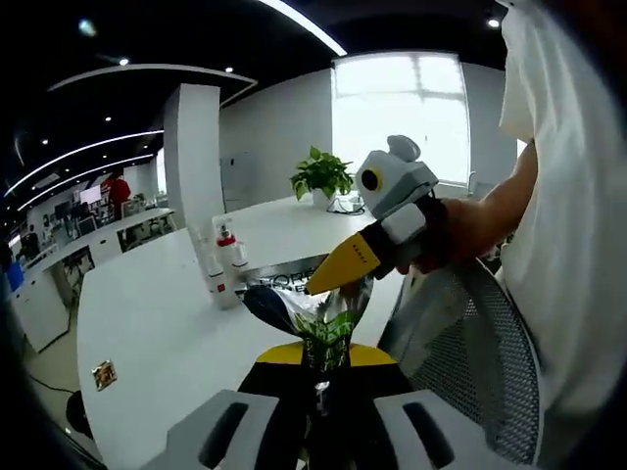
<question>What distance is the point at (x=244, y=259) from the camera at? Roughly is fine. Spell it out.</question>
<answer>Thirty-eight centimetres.</answer>
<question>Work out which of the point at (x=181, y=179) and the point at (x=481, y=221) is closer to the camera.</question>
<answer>The point at (x=481, y=221).</answer>
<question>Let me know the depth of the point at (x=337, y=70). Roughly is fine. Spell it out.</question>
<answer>Two hundred seven centimetres.</answer>
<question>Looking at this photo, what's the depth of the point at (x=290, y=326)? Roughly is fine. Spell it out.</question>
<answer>Ten centimetres.</answer>
